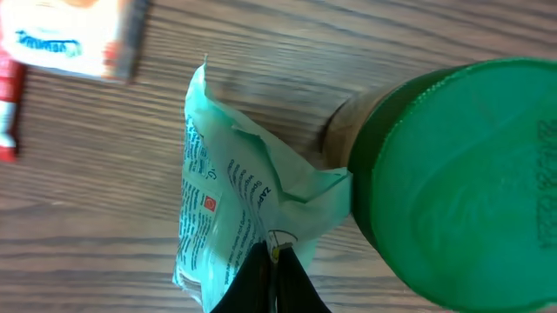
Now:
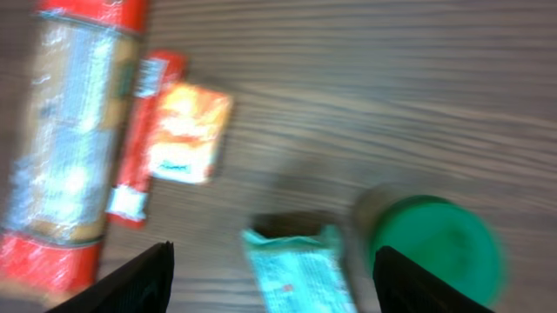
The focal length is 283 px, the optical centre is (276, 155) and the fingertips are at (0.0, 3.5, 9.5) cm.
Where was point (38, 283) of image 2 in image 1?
out of view
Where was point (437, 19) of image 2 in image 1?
out of view
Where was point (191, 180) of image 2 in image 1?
[86, 71]
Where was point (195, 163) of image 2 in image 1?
[86, 35]
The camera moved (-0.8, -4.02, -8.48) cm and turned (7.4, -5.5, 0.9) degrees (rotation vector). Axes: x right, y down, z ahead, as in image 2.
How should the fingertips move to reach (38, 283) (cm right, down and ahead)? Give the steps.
Same point in image 1: out of view, so can't triangulate
Estimated depth ≈ 23.2 cm
Right of the camera ≈ -19.7 cm
Down from the camera ≈ 10.7 cm
From the fingertips = (right, down, depth) - fingertips = (-19.7, 10.7, 23.2) - (0.0, 3.5, 9.5) = (-19.7, 7.2, 13.7) cm
Is that point where the fingertips would close? no
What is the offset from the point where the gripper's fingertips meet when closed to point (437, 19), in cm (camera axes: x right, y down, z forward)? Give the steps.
Same point in image 1: out of view, so can't triangulate
Estimated depth ≈ 22.0 cm
Right of the camera ≈ 12.7 cm
Down from the camera ≈ -10.7 cm
From the fingertips = (right, down, depth) - fingertips = (12.7, -10.7, 22.0) - (0.0, 3.5, 9.5) = (12.7, -14.2, 12.5) cm
Is that point where the fingertips would close? no
